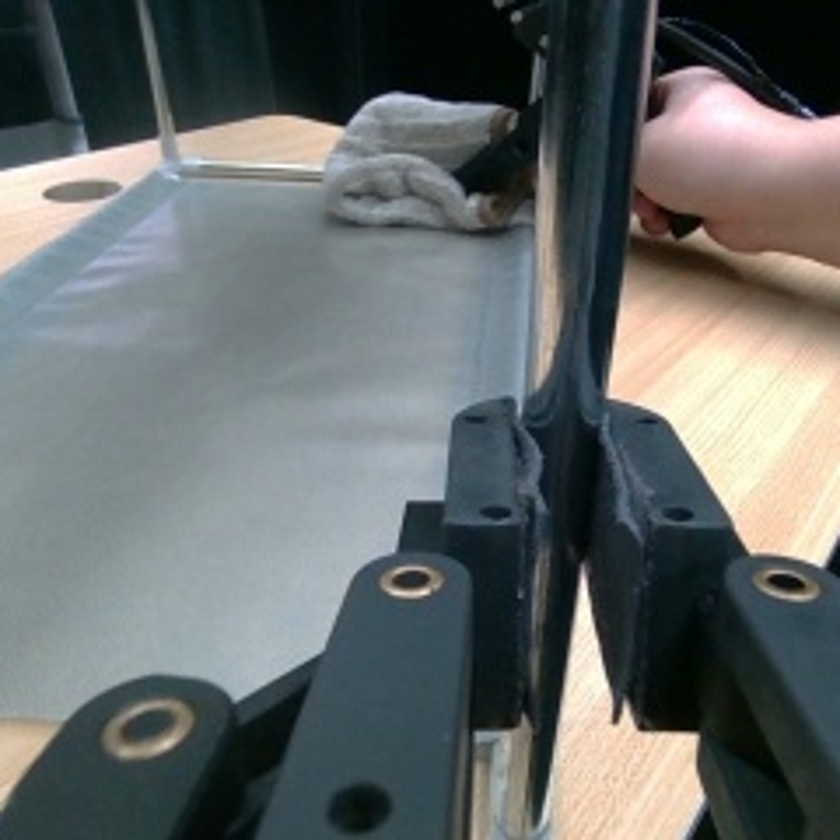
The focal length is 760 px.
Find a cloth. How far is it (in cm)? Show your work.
Pixel: (411, 141)
Edge pixels: (425, 224), (431, 101)
Apparent size = √((431 − 425)² + (224 − 101)²) = 123 px
Actual size ≈ 7.5 cm
Distance = focal length × actual size / apparent size = 760 × 7.5 / 123 = 46.3 cm
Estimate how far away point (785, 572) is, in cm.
7.2
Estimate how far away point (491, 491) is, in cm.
8.4
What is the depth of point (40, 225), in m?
0.464
